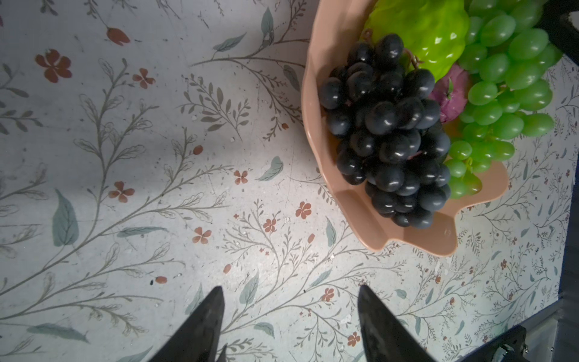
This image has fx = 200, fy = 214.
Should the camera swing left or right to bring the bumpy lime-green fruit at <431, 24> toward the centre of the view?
Right.
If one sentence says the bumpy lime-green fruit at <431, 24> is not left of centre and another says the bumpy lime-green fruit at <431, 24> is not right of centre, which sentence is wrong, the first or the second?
The second.
